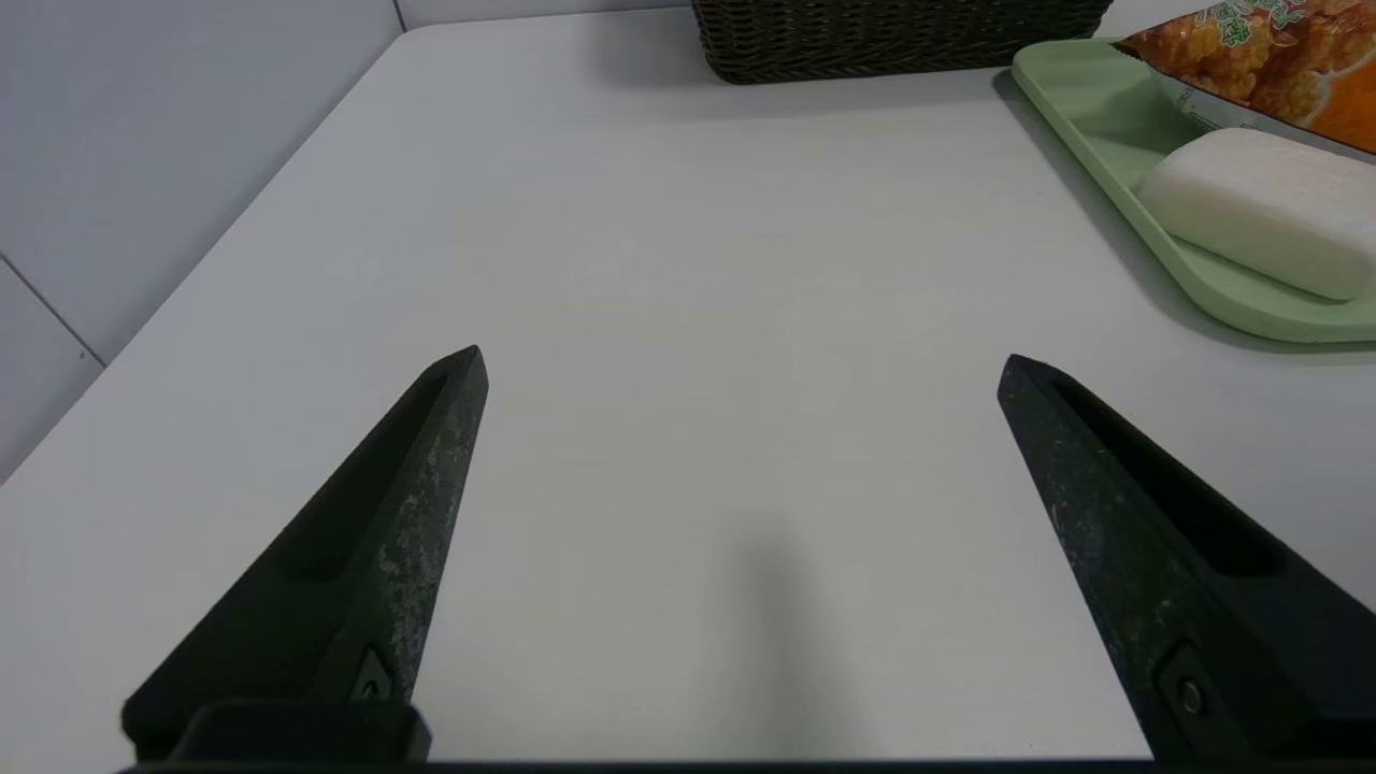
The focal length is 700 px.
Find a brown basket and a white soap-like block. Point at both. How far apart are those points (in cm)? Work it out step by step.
Brown basket: at (771, 39), depth ≈ 40.1 cm
White soap-like block: at (1253, 195), depth ≈ 25.5 cm
Difference across the image ≈ 20.9 cm
Depth difference = 40.1 - 25.5 = 14.6 cm
Distance = sqrt(difference across the image^2 + depth difference^2) = sqrt(20.9^2 + 14.6^2) = 25.5 cm
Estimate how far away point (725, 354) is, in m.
0.25
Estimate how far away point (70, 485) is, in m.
0.23
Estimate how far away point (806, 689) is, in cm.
16.7
